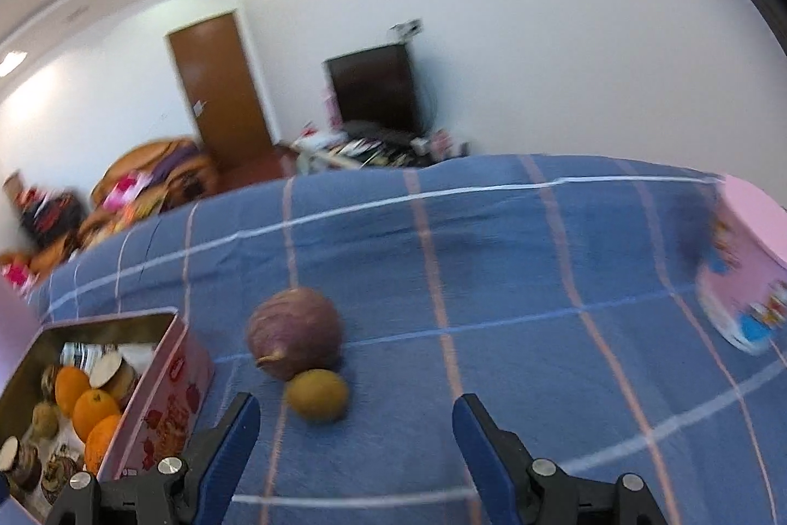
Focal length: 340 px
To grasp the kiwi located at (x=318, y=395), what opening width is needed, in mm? approximately 31 mm
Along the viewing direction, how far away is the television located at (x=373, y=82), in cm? approximately 131.8 cm
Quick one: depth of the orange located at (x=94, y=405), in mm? approximately 149 mm
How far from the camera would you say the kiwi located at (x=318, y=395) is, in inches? approximately 5.8 in
